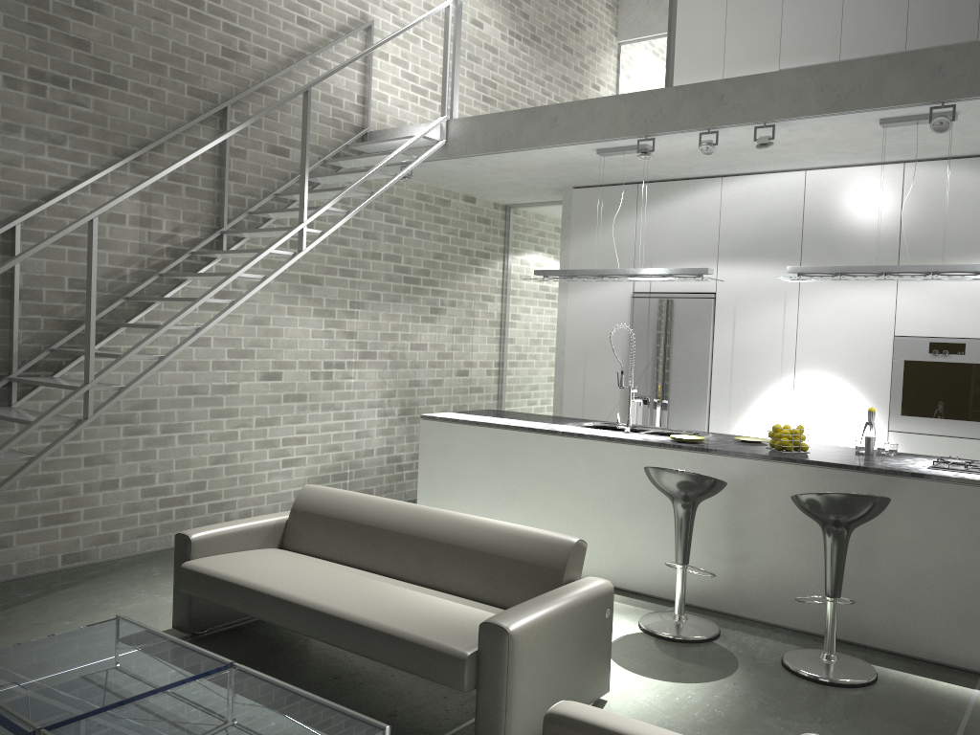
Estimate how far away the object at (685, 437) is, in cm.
536.6
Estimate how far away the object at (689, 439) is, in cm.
536.6
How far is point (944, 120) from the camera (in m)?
4.658
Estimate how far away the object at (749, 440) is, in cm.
553.6
